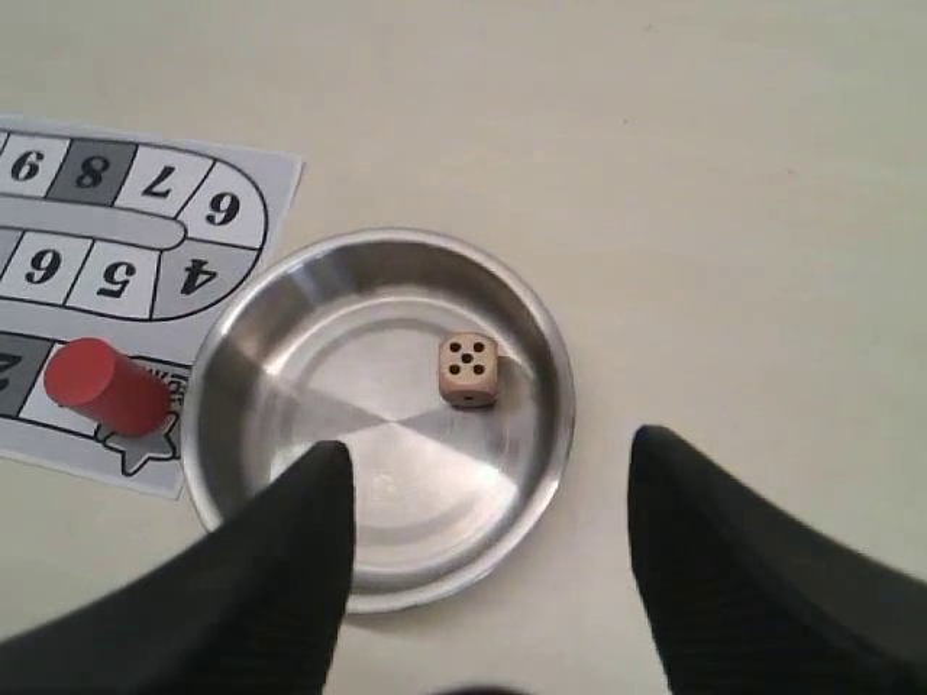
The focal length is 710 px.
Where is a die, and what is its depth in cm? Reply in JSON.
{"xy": [468, 355], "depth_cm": 34.2}
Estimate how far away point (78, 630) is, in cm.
6.3
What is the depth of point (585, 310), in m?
0.38
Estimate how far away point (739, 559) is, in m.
0.08
